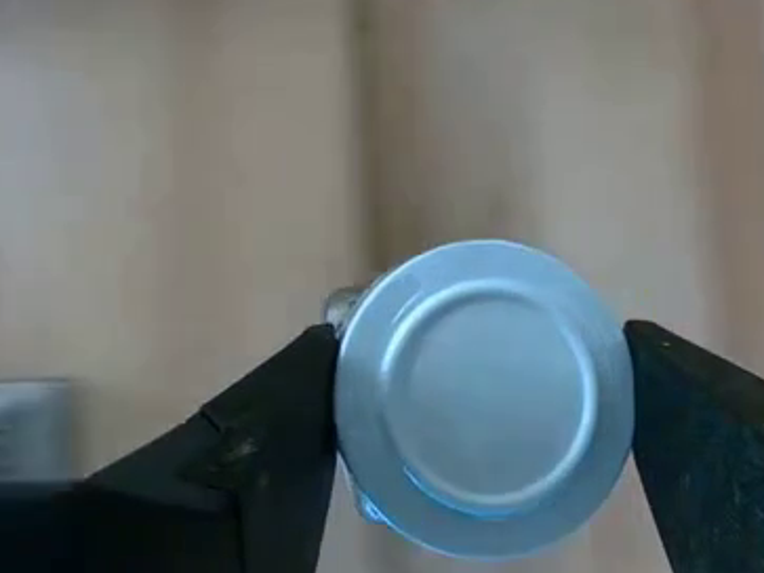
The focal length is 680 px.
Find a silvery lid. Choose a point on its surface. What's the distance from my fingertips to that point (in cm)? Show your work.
Where the fingertips would meet: at (489, 354), depth: about 11.0 cm
Silvery lid: at (485, 369), depth: about 9.3 cm
Ahead = object depth - fingertip depth = 9.3 - 11.0 = -1.7 cm
Right of the fingertips: about -0.2 cm
Down from the fingertips: about -0.1 cm
Total distance = sqrt(ahead^2 + right^2 + down^2) = sqrt((-1.7)^2 + (-0.2)^2 + (-0.1)^2) = 1.7 cm
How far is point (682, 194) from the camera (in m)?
0.26
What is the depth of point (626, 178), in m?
0.26
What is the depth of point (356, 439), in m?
0.09
